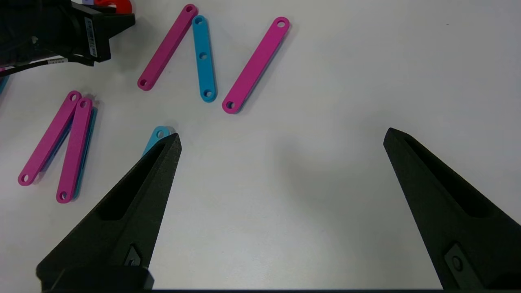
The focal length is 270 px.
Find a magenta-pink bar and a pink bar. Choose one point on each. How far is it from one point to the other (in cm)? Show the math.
Magenta-pink bar: at (245, 84), depth ≈ 29.4 cm
Pink bar: at (47, 143), depth ≈ 32.2 cm
Gap across the image ≈ 25.2 cm
Depth gap = 32.2 - 29.4 = 2.8 cm
Total distance = sqrt(gap across the image^2 + depth gap^2) = sqrt(25.2^2 + 2.8^2) = 25.4 cm
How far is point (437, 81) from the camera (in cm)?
27.4
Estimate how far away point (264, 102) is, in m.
0.30
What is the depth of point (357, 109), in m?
0.28
